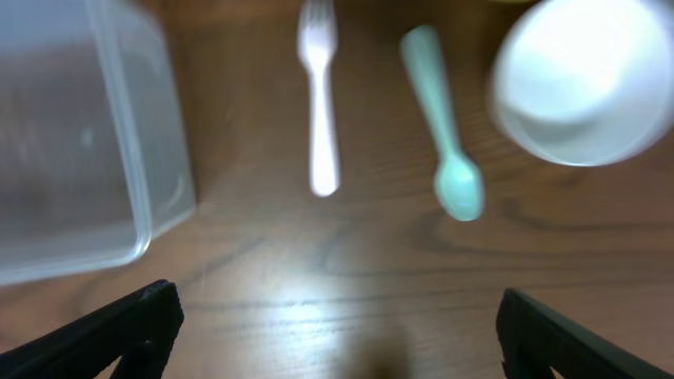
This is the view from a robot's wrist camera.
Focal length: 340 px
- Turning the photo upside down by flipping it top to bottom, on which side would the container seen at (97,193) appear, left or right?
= left
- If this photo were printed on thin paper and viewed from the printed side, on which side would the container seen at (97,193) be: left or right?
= left
